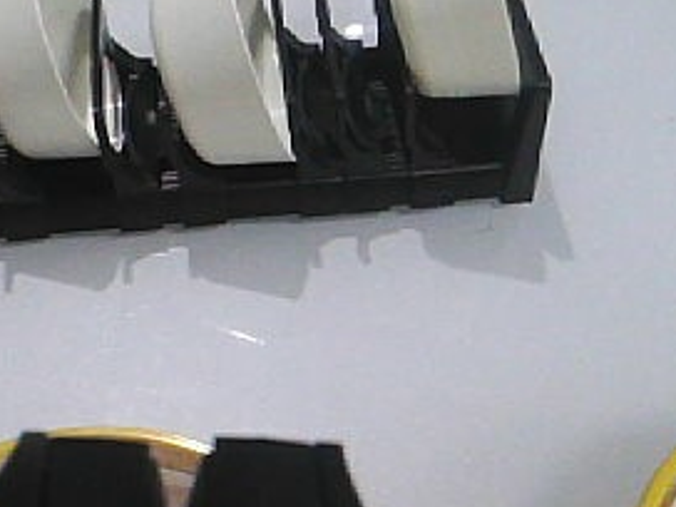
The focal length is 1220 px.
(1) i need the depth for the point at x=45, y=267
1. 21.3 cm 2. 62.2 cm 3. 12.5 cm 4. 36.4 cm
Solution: 2. 62.2 cm
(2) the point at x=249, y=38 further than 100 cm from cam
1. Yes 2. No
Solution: 2. No
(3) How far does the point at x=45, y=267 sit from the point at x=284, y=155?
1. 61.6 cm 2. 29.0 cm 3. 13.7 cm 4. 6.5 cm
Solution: 3. 13.7 cm
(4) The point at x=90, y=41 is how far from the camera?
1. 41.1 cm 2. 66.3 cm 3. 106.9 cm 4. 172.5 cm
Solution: 2. 66.3 cm
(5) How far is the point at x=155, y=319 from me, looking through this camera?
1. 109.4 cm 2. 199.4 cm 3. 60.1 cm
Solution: 3. 60.1 cm
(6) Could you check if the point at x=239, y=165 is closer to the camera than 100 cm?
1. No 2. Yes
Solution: 2. Yes
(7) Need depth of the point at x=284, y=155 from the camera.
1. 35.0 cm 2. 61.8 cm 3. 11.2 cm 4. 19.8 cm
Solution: 2. 61.8 cm
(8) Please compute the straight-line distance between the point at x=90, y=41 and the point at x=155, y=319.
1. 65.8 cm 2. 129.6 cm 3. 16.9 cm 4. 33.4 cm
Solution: 3. 16.9 cm
